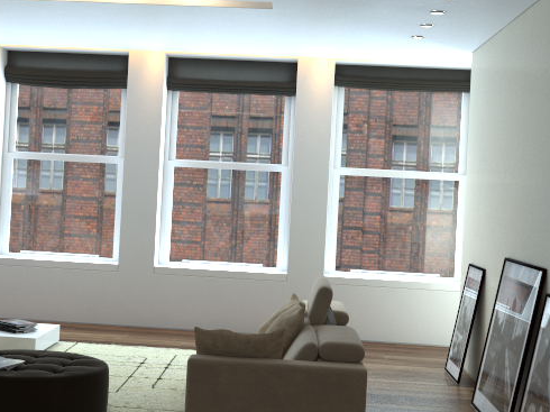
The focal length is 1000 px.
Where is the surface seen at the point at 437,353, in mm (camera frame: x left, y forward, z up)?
(-1644, 10270, -1495)

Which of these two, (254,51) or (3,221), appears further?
(3,221)

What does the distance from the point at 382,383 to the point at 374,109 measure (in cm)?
373

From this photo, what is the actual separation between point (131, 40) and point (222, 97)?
1.53 m

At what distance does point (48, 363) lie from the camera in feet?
21.1

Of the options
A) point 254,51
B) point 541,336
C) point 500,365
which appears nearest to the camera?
point 541,336

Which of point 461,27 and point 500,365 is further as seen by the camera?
point 461,27

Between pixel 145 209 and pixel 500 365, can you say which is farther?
pixel 145 209

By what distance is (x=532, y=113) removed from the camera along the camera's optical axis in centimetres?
716

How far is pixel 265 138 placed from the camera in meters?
11.1

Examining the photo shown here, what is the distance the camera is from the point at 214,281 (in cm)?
1078

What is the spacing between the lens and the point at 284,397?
5.54 meters

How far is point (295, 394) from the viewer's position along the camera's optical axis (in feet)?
18.2

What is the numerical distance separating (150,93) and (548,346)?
5.87 meters

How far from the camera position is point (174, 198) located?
36.5 ft

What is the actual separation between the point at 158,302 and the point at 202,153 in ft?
5.70

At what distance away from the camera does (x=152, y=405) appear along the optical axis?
6855 millimetres

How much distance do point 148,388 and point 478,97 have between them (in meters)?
4.11

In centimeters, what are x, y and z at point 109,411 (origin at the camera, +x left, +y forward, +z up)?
(111, 662, -137)

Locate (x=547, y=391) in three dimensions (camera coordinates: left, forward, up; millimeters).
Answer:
(-1600, 5992, -1091)

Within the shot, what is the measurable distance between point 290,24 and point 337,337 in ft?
11.6

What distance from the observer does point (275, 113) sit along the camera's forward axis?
11.1 meters

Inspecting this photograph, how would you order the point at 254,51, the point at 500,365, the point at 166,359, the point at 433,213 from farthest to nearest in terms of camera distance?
the point at 433,213
the point at 254,51
the point at 166,359
the point at 500,365
